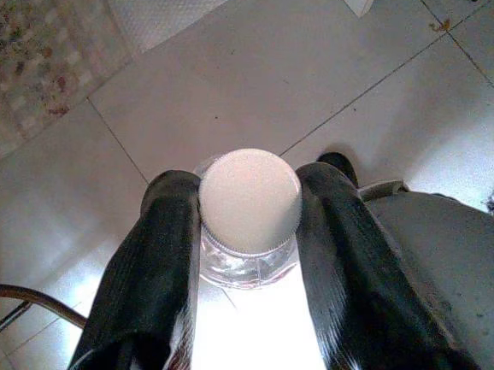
- the white cap at (249,188) grasp width: 0.026 meters.
- the white cap at (249,188) distance from viewpoint: 0.089 meters.
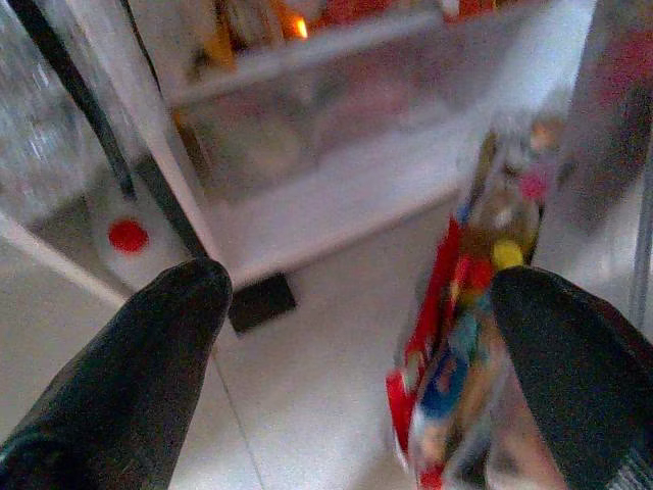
- the red cap at (128,237) grasp width: 0.046 meters.
- the red cap at (128,237) distance from viewpoint: 0.499 meters.
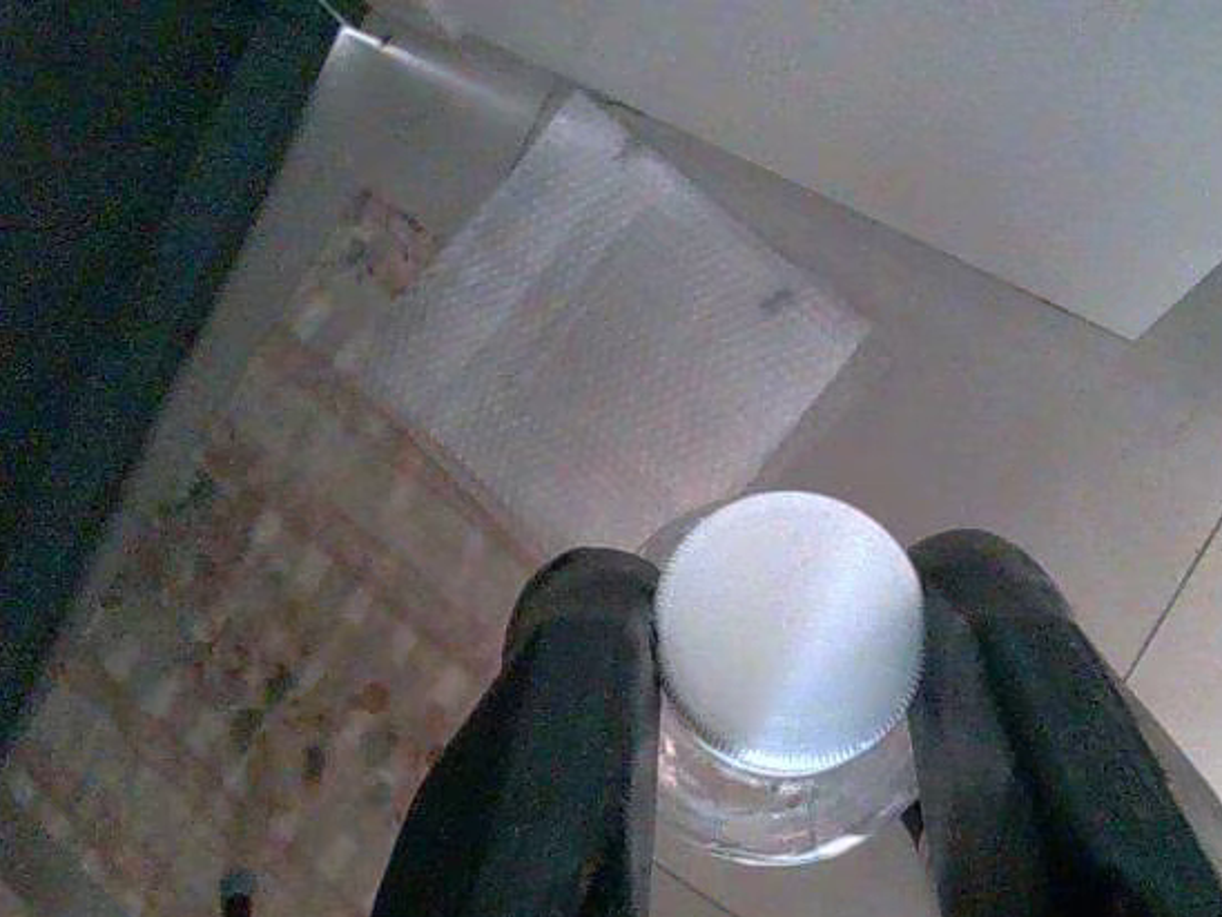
- the white cap at (788,596) distance from viewpoint: 0.087 meters.
